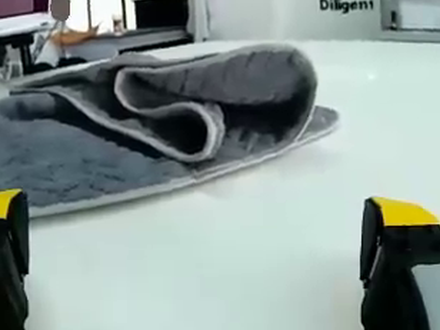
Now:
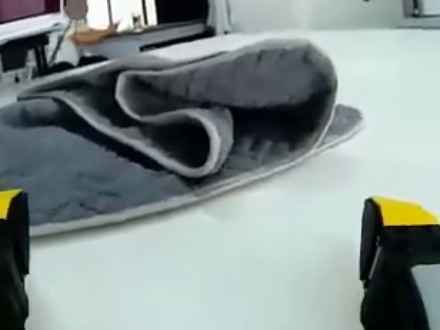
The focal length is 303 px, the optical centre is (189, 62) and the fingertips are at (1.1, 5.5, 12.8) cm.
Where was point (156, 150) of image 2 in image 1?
[155, 139]
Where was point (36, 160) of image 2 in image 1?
[38, 149]
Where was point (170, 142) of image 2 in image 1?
[168, 132]
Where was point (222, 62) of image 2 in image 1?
[215, 62]
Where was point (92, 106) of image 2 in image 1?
[90, 100]
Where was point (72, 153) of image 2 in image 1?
[73, 143]
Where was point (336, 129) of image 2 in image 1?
[315, 126]
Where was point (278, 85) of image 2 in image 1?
[265, 84]
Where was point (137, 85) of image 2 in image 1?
[135, 81]
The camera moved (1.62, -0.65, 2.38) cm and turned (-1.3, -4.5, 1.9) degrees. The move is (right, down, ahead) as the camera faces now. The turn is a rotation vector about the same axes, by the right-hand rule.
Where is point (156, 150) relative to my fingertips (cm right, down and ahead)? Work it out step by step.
In image 1: (155, 139)
Lens distortion: small
Without the rotation = (155, 139) rotated by (1.3, 4.5, -1.9) degrees = (181, 132)
Parallax in x = 181 - 156 = 25 px
Pixels from centre = 181 - 189 = -8 px
Depth = (focal length · move right - pixels from centre · move ahead) / parallax = (303 · 1.62 - (-8) · 2.38) / 25 = (490.86 - (-19.04)) / 25 = 509.9 / 25 = 20.4 cm
Right of the camera ≈ -2.3 cm
Down from the camera ≈ 6.1 cm
Offset = (right, down, depth) - fingertips = (-2.3, 6.1, 20.4) - (1.1, 5.5, 12.8) = (-3.4, 0.6, 7.6) cm
Between the fingers? no
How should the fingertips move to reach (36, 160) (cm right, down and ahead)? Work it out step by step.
In image 1: (38, 149)
Lens distortion: too large to triangulate
Depth ≈ 21.1 cm
Right of the camera ≈ -12.2 cm
Down from the camera ≈ 7.8 cm
Offset = (right, down, depth) - fingertips = (-12.2, 7.8, 21.1) - (1.1, 5.5, 12.8) = (-13.3, 2.3, 8.3) cm
Between the fingers? no
